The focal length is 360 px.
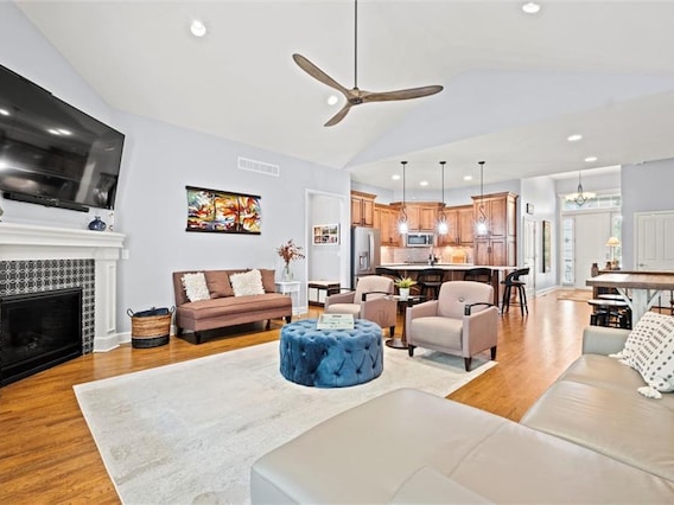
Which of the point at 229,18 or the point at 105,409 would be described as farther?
the point at 229,18

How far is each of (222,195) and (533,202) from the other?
7.64m

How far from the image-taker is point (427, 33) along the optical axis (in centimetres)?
414

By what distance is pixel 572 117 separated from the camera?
4395mm

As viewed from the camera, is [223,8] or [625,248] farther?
[625,248]

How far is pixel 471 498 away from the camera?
2.93 feet

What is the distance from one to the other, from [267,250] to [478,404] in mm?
4472

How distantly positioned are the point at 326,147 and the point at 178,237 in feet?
9.83

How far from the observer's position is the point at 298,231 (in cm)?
683

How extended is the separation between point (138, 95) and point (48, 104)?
1.27 meters

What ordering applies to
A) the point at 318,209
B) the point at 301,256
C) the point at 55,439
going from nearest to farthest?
the point at 55,439 → the point at 301,256 → the point at 318,209

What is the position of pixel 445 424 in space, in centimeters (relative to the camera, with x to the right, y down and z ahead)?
(46, 73, 150)

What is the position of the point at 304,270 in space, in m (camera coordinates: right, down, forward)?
(-0.62, 0.35, 6.93)

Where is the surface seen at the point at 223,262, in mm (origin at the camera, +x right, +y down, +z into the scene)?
(-1817, 159, 5815)

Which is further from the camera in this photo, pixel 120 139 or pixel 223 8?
pixel 120 139

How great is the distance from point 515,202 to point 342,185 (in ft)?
13.7

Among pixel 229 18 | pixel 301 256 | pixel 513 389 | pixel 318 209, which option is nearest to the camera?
pixel 513 389

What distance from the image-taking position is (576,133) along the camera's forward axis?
4.95 meters

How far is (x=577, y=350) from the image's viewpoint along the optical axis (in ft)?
14.0

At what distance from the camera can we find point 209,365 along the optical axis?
3789 mm

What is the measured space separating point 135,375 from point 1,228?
1682 mm

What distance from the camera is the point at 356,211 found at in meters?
8.34

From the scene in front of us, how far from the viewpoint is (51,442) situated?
2.32m
